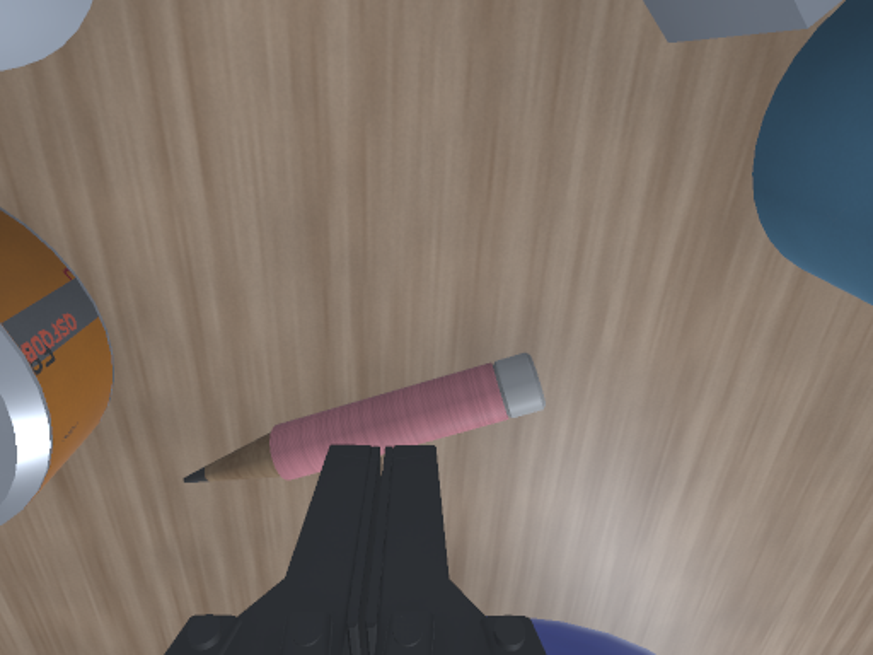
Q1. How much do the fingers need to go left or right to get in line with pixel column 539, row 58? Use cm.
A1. Right: 3.4 cm

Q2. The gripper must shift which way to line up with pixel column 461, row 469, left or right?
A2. Right

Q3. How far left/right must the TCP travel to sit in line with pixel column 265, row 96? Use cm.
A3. Left: 2.5 cm

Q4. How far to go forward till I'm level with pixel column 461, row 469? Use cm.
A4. 3.1 cm

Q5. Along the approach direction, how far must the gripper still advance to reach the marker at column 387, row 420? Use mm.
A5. 18 mm

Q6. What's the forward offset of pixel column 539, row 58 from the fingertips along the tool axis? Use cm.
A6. 3.7 cm

